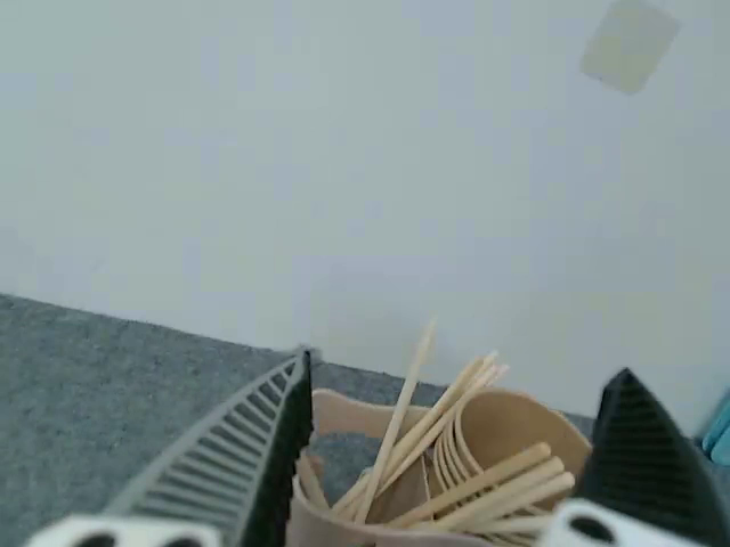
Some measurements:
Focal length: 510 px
Under 20 cm from the camera, point [413, 141]? Yes or no?
no

How far off is point [47, 81] from point [197, 181]? A rough figure will do.
13 cm

Judging from the image, how far is point [674, 49] from point [413, 141]? A rough figure will do.
20 cm

Estimate depth: point [654, 170]. A rough figure will do.
44 cm

Is distance camera to point [324, 228] smaller than 70 cm? Yes or no?
yes

